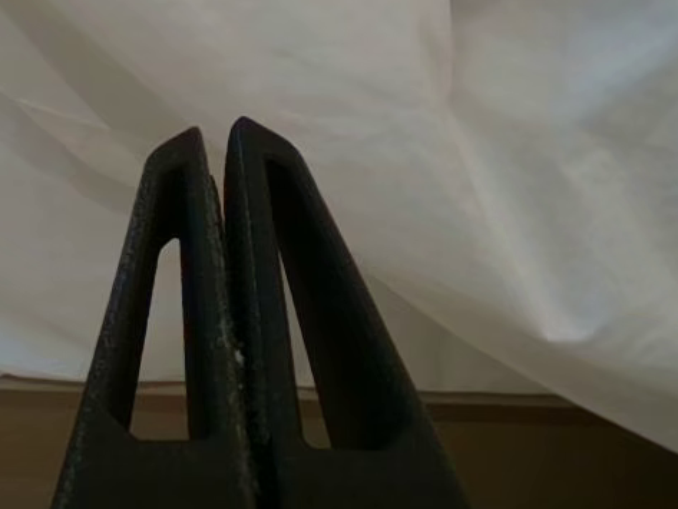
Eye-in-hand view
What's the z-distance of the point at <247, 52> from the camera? Approximately 33.2 cm.
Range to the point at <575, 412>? Approximately 61.5 cm.
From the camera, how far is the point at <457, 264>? Approximately 35.8 cm.
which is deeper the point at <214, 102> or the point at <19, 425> The point at <19, 425>.
